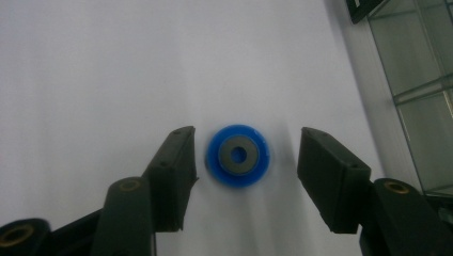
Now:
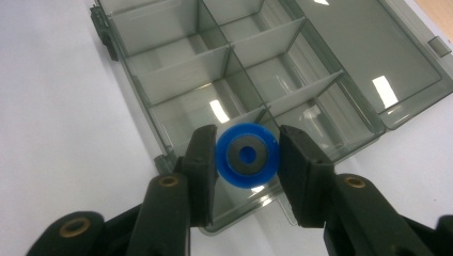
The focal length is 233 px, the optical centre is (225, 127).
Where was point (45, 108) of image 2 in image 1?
[253, 74]
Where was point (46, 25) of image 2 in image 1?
out of view
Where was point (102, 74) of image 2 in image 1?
[328, 39]
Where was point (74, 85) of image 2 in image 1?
[291, 49]
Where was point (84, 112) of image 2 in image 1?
[303, 92]
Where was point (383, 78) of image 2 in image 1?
out of view
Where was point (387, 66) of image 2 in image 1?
out of view
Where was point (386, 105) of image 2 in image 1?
out of view
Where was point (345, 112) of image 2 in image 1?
out of view
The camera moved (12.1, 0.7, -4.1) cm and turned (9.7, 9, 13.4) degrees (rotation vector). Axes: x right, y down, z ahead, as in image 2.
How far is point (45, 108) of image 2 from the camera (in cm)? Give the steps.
Same point in image 1: (253, 74)
Lens distortion: small
With the camera's turn undone = (253, 74) rotated by (-9.7, -9, -13.4) degrees = (208, 113)
Parallax in x = 208 - 45 = 163 px
Pixels from centre = 208 - 225 = -17 px
Depth = (focal length * move right - pixels from centre * move ahead) / parallax = (233 * 12.1 - (-17) * (-4.1)) / 163 = (2819.3 - 69.7) / 163 = 2749.6 / 163 = 16.9 cm
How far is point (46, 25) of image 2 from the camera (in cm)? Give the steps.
Same point in image 1: out of view, so can't triangulate
Depth ~ 18.7 cm
